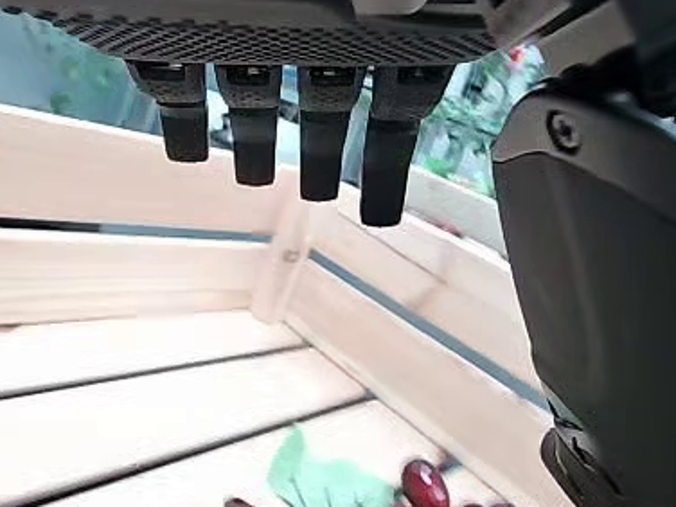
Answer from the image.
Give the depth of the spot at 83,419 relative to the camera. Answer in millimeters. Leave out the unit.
277
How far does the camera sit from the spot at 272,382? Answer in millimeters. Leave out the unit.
384
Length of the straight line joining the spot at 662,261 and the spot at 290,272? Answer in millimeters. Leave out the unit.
413
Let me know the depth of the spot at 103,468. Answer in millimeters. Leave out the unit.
254
